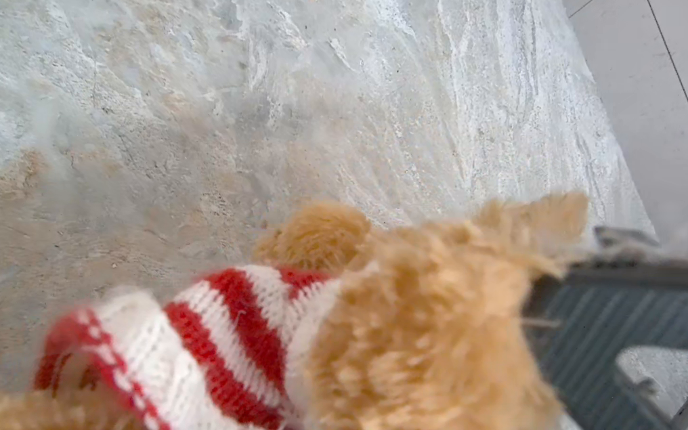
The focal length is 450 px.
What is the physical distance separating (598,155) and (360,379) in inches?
19.98

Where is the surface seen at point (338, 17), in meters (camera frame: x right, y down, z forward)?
(-0.008, -0.125, 0.353)

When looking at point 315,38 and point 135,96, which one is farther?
point 315,38

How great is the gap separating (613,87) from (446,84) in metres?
0.31

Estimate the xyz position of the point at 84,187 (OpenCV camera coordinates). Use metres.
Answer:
(-0.125, -0.012, 0.209)

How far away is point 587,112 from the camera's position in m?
0.53

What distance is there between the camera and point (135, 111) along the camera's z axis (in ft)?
0.78

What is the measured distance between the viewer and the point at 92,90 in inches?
9.02

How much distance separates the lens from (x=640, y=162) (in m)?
0.59

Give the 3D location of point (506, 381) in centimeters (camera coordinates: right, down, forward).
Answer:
(2.7, 2.6, 7.5)

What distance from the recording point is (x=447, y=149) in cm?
37.6

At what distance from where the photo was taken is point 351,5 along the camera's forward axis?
365 mm

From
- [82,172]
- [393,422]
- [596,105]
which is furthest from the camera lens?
[596,105]

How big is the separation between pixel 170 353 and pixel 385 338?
4.1 centimetres

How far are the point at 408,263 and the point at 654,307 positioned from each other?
37mm

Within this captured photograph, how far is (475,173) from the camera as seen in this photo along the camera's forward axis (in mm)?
386

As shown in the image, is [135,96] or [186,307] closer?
[186,307]

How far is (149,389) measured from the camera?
77 millimetres

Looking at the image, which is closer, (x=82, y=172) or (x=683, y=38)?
(x=82, y=172)

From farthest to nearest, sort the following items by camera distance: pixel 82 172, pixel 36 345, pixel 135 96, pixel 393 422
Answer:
pixel 135 96 → pixel 82 172 → pixel 36 345 → pixel 393 422

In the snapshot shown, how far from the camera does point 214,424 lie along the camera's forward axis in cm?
8.3

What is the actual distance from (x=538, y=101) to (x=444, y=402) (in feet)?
1.48

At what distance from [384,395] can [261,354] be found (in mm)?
32
